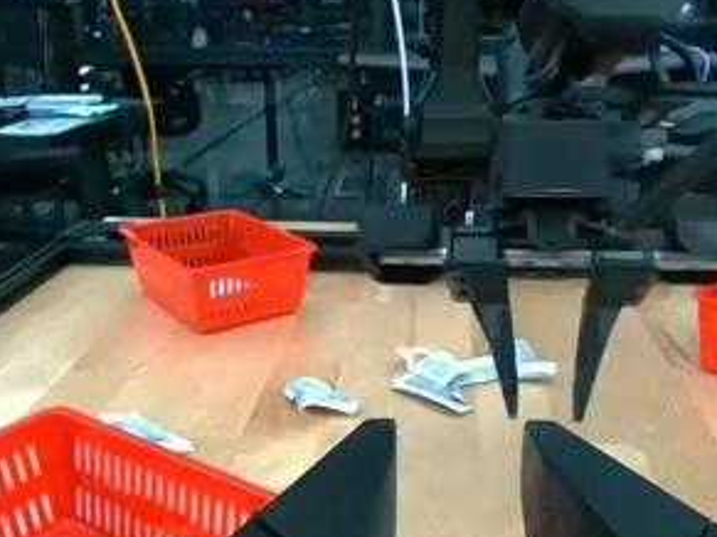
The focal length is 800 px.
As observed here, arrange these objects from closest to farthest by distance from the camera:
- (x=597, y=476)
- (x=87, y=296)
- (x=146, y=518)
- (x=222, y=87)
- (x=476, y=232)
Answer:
(x=597, y=476) < (x=146, y=518) < (x=476, y=232) < (x=87, y=296) < (x=222, y=87)

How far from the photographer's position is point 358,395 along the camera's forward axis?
0.519 metres

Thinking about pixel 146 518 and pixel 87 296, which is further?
pixel 87 296

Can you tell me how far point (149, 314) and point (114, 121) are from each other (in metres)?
1.661

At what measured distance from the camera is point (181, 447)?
0.456 m

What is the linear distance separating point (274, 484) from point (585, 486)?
357mm

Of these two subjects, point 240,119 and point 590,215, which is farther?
point 240,119

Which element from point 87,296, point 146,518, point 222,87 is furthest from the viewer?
point 222,87

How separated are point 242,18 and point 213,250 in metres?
2.930

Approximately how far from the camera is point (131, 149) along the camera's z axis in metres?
2.360

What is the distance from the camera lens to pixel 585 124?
0.354m

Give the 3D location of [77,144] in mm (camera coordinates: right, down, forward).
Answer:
(-695, -306, 2031)

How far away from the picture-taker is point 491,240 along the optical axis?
1.303ft

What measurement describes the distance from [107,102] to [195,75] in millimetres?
1068

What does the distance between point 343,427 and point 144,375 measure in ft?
0.513

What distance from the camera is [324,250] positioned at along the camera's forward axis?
77.9 centimetres

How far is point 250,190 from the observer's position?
3.508 meters

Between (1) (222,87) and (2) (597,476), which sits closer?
(2) (597,476)

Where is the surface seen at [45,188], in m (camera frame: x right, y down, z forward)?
(-0.942, -0.238, 2.464)

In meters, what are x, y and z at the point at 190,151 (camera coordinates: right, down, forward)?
(-0.715, -0.498, 3.498)

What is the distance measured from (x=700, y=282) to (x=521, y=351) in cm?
17.9

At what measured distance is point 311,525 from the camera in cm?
7.1

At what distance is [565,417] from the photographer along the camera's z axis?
48.7cm
